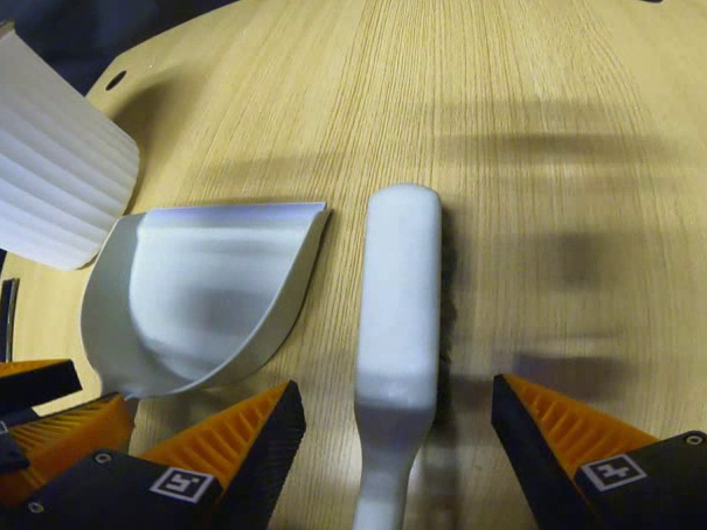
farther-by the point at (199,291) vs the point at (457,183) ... 0.040 m.
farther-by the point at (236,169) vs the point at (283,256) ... 0.044 m.
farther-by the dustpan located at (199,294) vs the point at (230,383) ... 0.035 m.
